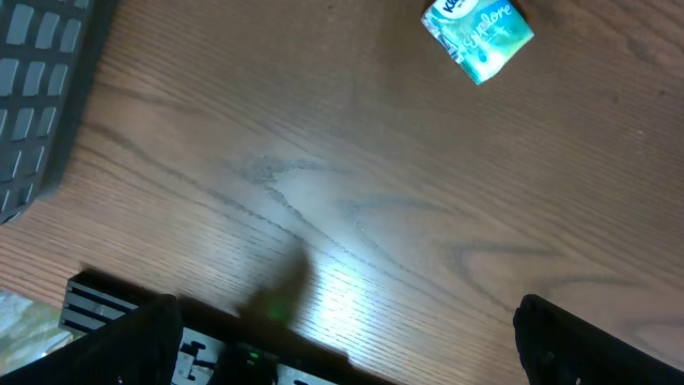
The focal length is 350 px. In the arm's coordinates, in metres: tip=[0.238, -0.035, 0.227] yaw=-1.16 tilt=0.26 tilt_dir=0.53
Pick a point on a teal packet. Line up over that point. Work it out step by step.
Teal packet: pixel (481, 30)
Going straight down, the gripper lands at: (351, 178)
Error right in the picture ≈ 0.101 m
Error up in the picture ≈ 0.124 m
Picture right, in the arm's axes = (cos(yaw), sin(yaw)) = (cos(-1.16), sin(-1.16)) = (0.399, -0.917)
Picture up, in the arm's axes = (-sin(yaw), cos(yaw)) = (0.917, 0.399)
Move = error right * picture right + error up * picture up = 0.101 * (0.399, -0.917) + 0.124 * (0.917, 0.399) = (0.154, -0.043) m
Goal = tip + move = (0.238, -0.035) + (0.154, -0.043) = (0.392, -0.078) m
Length of the move = sqrt(0.154^2 + (-0.043)^2) = 0.160 m
Already lined up (within 0.02 m)? 0.160 >= 0.02, so no
